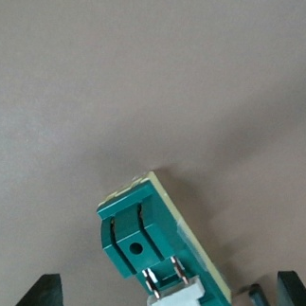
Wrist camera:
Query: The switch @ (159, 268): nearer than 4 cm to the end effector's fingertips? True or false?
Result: False.
